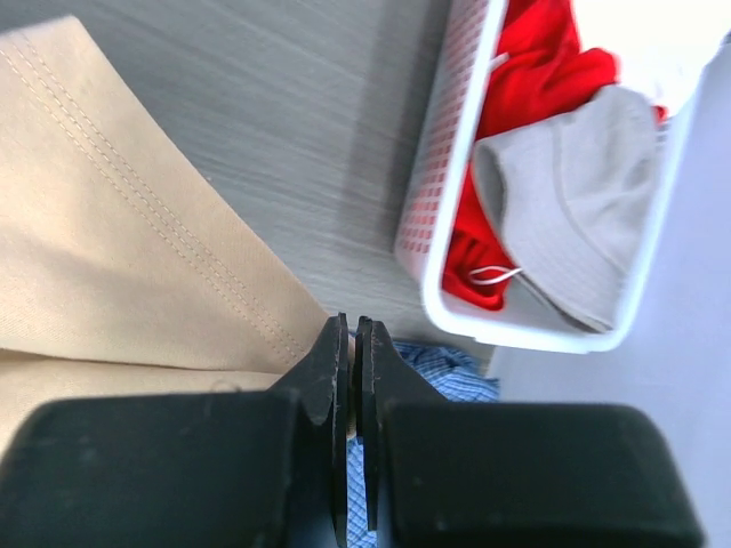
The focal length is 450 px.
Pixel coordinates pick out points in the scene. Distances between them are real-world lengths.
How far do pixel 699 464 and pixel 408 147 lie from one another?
363mm

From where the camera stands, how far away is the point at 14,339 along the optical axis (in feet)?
0.49

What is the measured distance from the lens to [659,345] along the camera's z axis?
0.42 m

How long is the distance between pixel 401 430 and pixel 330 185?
1.114 feet

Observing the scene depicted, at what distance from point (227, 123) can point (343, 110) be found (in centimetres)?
9.3

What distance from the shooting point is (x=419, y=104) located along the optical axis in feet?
1.28

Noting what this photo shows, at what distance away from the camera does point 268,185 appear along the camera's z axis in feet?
1.11

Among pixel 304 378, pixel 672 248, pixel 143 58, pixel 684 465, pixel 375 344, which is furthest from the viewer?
pixel 672 248

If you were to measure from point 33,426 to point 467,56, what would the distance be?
0.35 meters

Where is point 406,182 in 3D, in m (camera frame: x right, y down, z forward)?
(0.034, -0.081, 0.398)

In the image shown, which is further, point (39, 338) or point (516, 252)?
point (516, 252)

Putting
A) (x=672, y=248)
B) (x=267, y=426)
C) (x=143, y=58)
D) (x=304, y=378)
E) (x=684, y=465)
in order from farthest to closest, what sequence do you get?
(x=672, y=248)
(x=684, y=465)
(x=143, y=58)
(x=304, y=378)
(x=267, y=426)

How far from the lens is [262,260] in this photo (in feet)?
0.54

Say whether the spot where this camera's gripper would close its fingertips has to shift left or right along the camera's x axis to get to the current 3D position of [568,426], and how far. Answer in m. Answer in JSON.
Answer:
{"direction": "right", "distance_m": 0.018}

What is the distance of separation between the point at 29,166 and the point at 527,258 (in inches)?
11.72

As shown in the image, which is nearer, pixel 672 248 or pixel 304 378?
pixel 304 378

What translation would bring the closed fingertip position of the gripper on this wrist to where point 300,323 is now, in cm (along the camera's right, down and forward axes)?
(-2.2, 0.1, 1.9)

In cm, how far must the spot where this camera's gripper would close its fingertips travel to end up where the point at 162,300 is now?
7.1

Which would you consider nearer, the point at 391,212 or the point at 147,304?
the point at 147,304

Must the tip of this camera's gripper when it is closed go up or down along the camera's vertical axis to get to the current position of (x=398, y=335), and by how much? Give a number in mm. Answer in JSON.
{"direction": "down", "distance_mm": 40}

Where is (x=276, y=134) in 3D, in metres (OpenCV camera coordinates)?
(-0.067, -0.104, 0.333)

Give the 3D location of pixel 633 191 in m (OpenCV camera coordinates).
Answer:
(0.202, -0.062, 0.336)

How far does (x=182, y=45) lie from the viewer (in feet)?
0.95

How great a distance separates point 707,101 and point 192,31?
467 mm

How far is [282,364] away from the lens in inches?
6.42

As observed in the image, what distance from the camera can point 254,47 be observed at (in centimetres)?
31.3

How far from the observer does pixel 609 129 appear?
0.32 metres
